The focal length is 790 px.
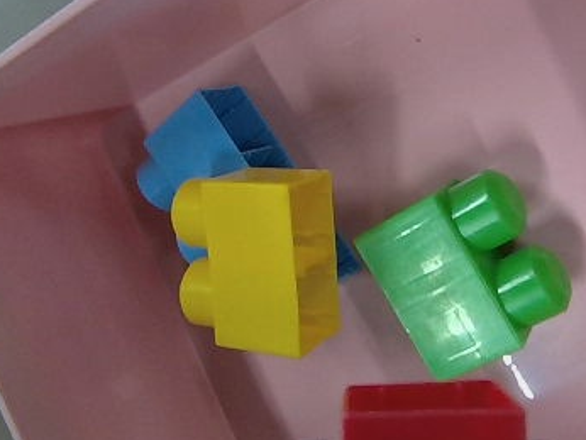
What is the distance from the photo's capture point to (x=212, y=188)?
287 mm

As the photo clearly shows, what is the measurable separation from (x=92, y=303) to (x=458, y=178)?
168 mm

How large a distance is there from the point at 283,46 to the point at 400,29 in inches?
2.09

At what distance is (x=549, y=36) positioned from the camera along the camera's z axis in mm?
282

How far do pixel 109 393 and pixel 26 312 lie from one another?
50 mm

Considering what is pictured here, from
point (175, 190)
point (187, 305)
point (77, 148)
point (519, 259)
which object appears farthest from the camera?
point (77, 148)

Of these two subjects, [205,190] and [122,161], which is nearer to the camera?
[205,190]

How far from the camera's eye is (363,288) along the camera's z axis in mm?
341

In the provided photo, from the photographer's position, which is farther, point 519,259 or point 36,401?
point 36,401

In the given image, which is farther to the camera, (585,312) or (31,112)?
(31,112)

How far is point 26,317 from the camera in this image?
32.6 cm

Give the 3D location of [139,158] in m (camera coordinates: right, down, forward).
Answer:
(-0.072, -0.029, 0.382)

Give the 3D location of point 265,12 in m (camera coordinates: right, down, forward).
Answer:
(-0.011, -0.083, 0.315)

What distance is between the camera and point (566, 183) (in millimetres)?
291

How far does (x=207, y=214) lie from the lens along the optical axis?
290 mm

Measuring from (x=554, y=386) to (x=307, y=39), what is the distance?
174mm

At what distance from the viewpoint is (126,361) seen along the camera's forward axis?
0.356 m

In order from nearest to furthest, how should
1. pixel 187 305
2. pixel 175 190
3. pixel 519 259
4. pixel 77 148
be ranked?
pixel 519 259 → pixel 187 305 → pixel 175 190 → pixel 77 148

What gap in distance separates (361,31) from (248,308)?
0.120 meters

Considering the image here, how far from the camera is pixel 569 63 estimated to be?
281mm

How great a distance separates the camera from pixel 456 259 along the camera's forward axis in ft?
0.921

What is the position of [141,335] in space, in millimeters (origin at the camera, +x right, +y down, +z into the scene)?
(-69, 53, 368)

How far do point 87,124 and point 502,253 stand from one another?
20.0 cm
